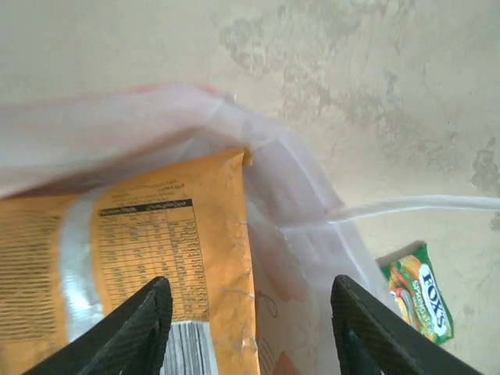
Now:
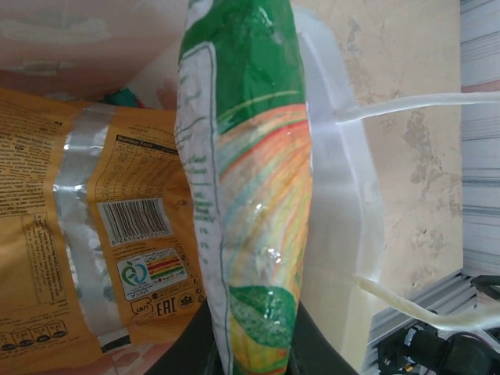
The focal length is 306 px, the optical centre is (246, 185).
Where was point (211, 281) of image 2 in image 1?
moved
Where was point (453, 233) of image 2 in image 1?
out of view
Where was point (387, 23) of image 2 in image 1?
[428, 67]
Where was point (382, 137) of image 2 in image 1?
[443, 184]
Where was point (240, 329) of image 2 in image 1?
moved
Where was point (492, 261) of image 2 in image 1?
out of view
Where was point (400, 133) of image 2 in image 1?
[466, 178]
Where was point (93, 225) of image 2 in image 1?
hidden
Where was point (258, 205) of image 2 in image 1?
moved
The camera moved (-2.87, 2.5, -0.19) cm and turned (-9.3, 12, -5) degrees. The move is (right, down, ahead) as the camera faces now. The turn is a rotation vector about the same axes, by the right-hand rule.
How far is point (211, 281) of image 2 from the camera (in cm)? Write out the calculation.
Match in image 1: it moved, so can't triangulate
Depth by eye ≈ 6.4 cm
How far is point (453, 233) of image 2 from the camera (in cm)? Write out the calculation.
Match in image 1: out of view, so can't triangulate
Depth by eye ≈ 70.7 cm
